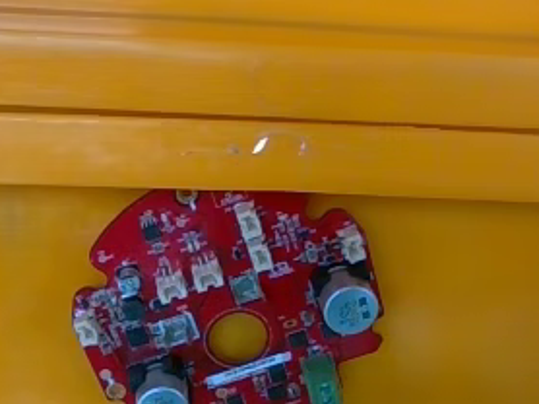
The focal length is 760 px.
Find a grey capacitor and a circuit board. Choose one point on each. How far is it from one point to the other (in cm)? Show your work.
Grey capacitor: at (346, 303), depth ≈ 21.9 cm
Circuit board: at (167, 274), depth ≈ 22.4 cm
Offset in the image plane ≈ 5.2 cm
Depth offset = 22.4 - 21.9 = 0.5 cm
Total distance = √(offset in the image plane² + depth offset²) = √(5.2² + 0.5²) = 5.2 cm
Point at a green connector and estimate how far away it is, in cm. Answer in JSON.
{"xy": [320, 377], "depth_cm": 23.8}
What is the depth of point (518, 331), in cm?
25.1
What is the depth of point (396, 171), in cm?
16.6
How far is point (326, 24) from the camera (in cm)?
21.6
